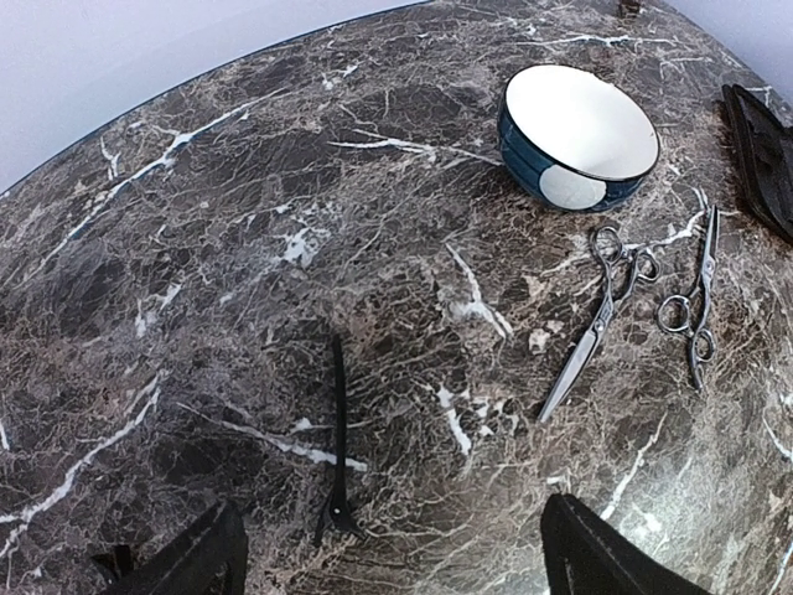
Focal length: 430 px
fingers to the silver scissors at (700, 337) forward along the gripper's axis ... 14.7 centimetres
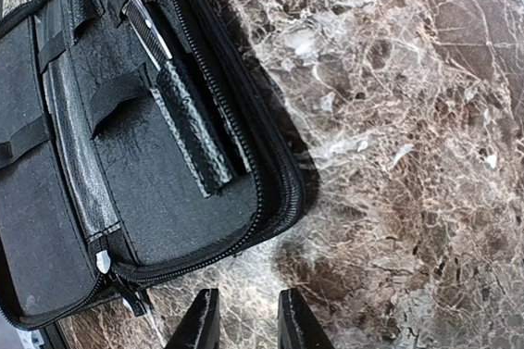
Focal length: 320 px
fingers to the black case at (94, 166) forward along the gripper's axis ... 6.8 centimetres
